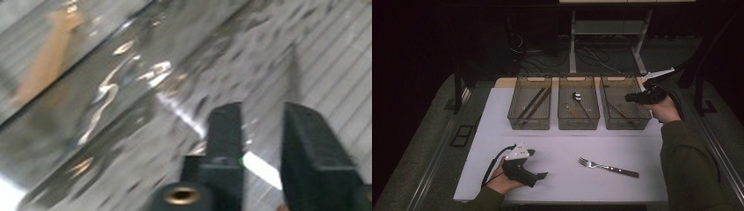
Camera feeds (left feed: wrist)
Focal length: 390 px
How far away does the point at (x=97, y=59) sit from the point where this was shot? approx. 18.5 centimetres
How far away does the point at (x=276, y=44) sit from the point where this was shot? approx. 23.2 centimetres
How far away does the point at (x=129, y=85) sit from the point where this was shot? approx. 21.5 centimetres
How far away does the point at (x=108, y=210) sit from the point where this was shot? approx. 19.7 centimetres
